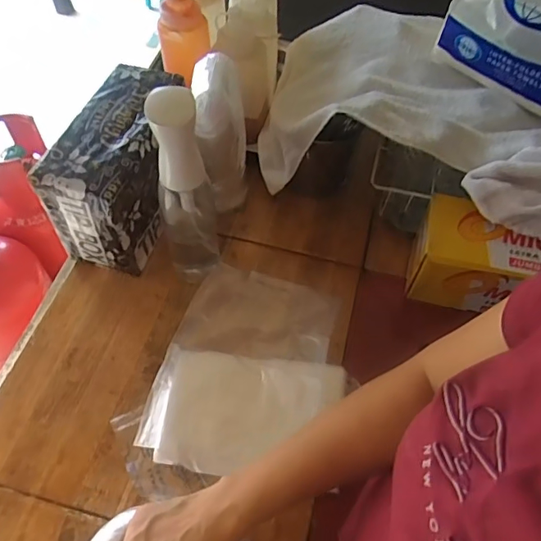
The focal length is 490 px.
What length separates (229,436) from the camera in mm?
562

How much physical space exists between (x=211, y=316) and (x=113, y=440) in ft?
0.636

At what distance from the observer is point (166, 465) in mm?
549

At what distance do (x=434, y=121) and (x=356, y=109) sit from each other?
10.4cm

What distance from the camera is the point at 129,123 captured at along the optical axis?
63.7 centimetres

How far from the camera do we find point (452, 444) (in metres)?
0.276

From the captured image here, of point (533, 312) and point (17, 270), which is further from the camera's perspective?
point (17, 270)

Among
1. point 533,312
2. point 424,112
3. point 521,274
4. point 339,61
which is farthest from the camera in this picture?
point 339,61

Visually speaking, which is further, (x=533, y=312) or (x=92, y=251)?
(x=92, y=251)

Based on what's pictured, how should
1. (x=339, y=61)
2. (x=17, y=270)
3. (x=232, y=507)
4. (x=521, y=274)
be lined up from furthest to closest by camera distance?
(x=17, y=270), (x=339, y=61), (x=521, y=274), (x=232, y=507)

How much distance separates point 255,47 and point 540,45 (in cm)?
39.5

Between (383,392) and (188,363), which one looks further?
(188,363)

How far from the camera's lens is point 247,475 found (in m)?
0.408

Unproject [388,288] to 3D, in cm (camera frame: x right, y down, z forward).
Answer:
(17.3, 2.7, 71.7)

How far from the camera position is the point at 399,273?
0.727m

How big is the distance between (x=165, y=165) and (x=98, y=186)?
9.6cm

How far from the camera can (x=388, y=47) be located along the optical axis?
74.7 cm

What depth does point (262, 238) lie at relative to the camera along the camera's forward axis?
2.445ft

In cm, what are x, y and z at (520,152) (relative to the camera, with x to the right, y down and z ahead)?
(31.0, -14.5, 60.7)

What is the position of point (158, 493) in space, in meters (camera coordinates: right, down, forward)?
(-0.121, 0.242, 0.532)

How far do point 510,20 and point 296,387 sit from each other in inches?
21.22

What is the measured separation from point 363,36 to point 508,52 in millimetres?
226

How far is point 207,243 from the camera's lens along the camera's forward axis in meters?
0.678
